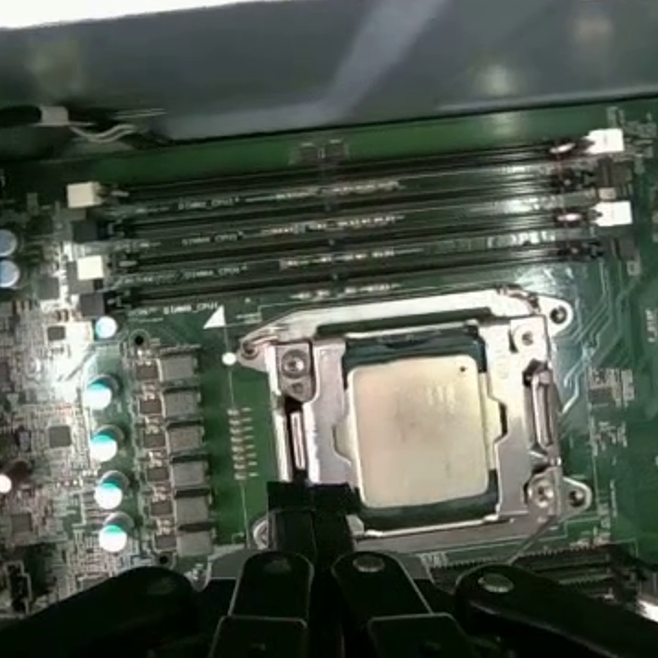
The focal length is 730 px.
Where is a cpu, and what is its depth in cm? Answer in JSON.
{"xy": [416, 427], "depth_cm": 21.1}
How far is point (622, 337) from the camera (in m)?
0.221
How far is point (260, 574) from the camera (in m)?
0.105
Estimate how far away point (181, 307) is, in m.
0.217
